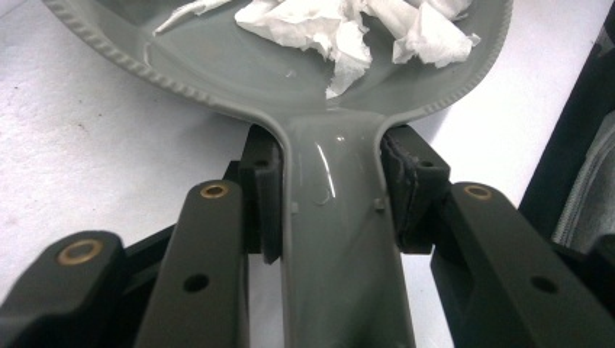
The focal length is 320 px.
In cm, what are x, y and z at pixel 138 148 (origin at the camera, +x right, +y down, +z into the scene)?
(-5.6, -0.9, 10.4)

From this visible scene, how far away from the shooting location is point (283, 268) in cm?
8.3

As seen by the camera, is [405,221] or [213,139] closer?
[405,221]

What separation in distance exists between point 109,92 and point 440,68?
0.391 ft

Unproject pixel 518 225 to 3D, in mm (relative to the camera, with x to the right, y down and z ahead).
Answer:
(45, 11, 67)

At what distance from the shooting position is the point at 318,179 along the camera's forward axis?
3.63 inches

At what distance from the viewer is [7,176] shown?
9.4 centimetres

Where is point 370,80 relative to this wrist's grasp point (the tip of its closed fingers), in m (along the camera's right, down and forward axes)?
(0.020, -0.032, 0.014)

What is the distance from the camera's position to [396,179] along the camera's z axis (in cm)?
8.8

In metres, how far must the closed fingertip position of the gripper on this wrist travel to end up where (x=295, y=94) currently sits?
0.028

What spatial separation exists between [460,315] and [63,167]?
12.0 cm

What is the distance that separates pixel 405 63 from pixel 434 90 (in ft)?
0.059

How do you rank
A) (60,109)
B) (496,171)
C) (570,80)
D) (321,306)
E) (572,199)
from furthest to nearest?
(572,199)
(570,80)
(496,171)
(60,109)
(321,306)

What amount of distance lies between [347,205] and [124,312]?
58mm

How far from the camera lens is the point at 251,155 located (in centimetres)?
8.5

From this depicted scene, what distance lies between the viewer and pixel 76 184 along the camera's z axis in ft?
0.321

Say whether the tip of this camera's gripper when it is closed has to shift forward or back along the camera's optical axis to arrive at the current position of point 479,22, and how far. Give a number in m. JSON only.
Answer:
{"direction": "forward", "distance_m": 0.020}

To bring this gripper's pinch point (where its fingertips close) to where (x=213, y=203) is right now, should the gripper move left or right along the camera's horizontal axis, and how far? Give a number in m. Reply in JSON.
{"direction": "left", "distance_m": 0.026}

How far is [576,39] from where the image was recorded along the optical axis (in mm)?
178

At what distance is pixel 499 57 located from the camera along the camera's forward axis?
0.159 metres

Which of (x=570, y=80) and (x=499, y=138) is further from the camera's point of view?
(x=570, y=80)

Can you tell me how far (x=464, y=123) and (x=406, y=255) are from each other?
0.223ft

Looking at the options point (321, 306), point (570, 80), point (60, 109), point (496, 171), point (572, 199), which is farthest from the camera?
point (572, 199)

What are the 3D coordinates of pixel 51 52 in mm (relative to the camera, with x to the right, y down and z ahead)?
(-84, -40, 103)

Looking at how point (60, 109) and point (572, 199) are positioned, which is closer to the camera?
point (60, 109)

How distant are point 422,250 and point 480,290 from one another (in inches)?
1.11

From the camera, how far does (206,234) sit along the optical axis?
63mm
